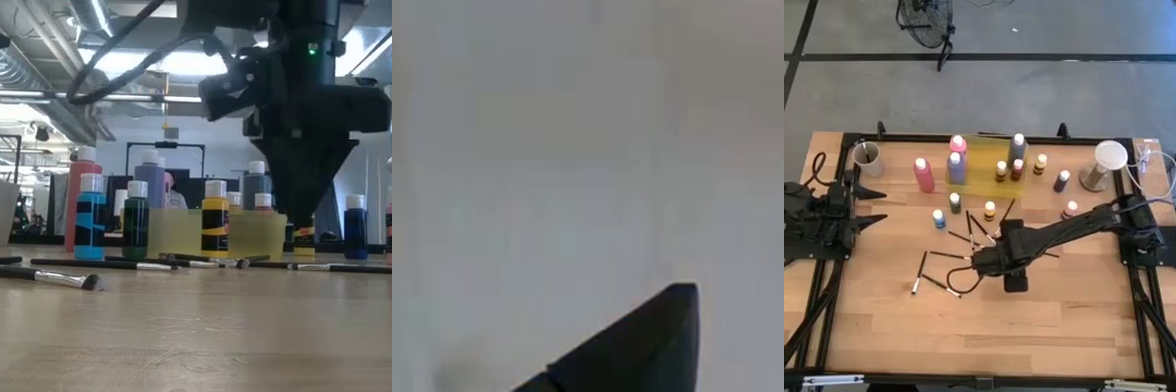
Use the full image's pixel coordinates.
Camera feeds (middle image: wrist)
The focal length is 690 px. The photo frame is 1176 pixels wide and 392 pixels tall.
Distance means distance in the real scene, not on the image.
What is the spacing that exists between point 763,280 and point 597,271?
37mm

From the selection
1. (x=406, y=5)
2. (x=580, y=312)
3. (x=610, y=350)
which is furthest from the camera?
(x=580, y=312)

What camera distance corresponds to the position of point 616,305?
0.512 ft

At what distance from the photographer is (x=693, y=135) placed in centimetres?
14.2

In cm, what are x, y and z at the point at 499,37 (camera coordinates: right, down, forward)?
(-1.5, -2.9, 13.6)

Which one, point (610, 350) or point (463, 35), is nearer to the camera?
point (610, 350)

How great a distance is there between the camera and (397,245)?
0.151 m

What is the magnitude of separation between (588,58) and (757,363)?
0.266ft

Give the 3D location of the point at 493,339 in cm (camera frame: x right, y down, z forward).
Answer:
(-1.9, 3.1, 15.9)

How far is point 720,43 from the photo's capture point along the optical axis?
0.136m

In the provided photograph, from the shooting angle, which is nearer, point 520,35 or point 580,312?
point 520,35

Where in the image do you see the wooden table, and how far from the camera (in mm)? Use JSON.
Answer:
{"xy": [420, 97], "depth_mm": 141}

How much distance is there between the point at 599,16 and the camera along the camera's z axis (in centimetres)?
13.5

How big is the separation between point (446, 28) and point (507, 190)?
3.3 cm

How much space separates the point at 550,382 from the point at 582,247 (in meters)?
0.076

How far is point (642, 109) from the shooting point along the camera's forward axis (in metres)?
0.141

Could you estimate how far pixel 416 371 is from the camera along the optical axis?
6.36 inches

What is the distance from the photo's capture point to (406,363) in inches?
6.33
